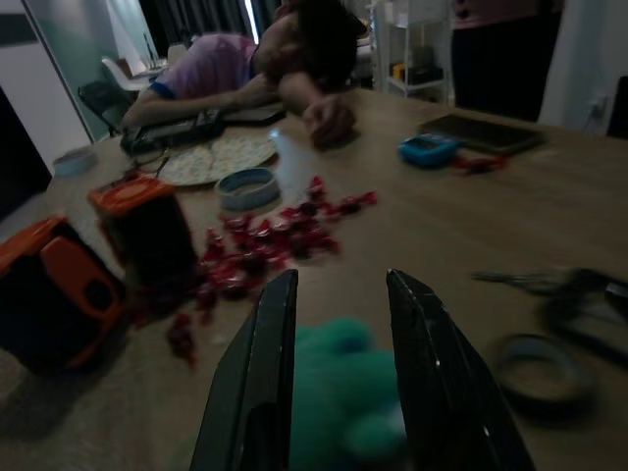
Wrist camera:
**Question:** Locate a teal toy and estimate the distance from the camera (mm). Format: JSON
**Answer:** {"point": [342, 397], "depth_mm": 187}

